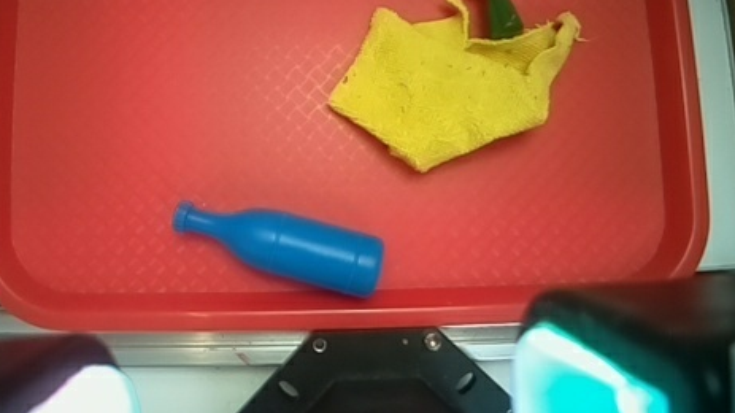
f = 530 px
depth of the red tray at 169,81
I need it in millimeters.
About 293 millimeters

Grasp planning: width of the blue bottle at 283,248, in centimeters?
About 3.3 centimeters

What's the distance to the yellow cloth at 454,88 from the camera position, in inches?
About 10.5 inches

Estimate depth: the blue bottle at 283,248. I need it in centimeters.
About 26.6 centimeters

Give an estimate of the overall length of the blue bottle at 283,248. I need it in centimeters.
About 11.4 centimeters

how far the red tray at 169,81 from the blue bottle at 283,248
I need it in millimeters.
About 116 millimeters

